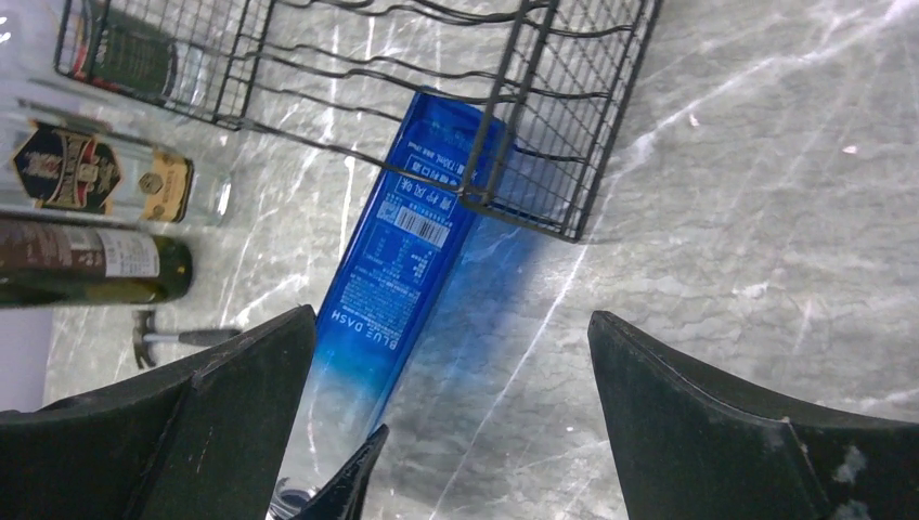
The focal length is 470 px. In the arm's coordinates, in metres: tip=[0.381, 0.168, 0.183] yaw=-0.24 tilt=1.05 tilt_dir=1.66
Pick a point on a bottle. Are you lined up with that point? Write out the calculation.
Bottle: pixel (68, 264)
Going straight down, the gripper lands at: (592, 310)
Error right in the image ≈ -0.408 m
Error up in the image ≈ 0.036 m
Image right, in the arm's axes = (cos(yaw), sin(yaw)) = (cos(-0.24), sin(-0.24)) = (0.971, -0.238)
Image up, in the arm's axes = (-sin(yaw), cos(yaw)) = (0.238, 0.971)
Move = error right × image right + error up × image up = -0.408 × (0.971, -0.238) + 0.036 × (0.238, 0.971) = (-0.388, 0.132) m
Goal = tip + move = (0.381, 0.168) + (-0.388, 0.132) = (-0.007, 0.300) m
Distance to move = √((-0.388)² + 0.132²) = 0.410 m
Lined up (within 0.02 m)? 0.410 ≥ 0.02, so no
